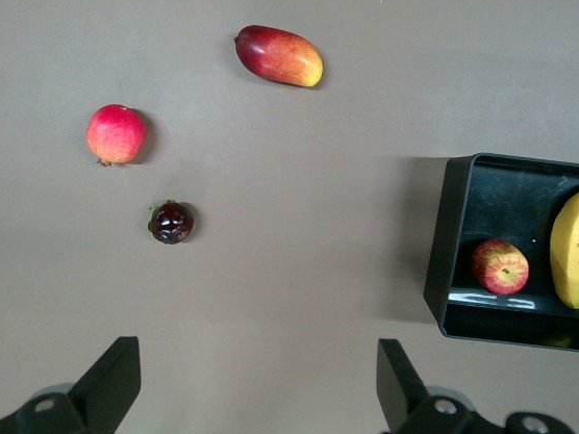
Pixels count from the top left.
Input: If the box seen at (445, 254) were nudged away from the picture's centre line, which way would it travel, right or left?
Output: right
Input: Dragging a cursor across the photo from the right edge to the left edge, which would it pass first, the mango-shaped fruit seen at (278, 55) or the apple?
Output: the apple
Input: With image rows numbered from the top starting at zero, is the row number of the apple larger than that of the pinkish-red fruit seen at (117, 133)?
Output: yes
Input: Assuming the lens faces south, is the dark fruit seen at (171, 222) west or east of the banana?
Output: east
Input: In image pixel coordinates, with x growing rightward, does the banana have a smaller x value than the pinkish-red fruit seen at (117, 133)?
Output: no
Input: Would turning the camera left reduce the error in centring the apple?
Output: no
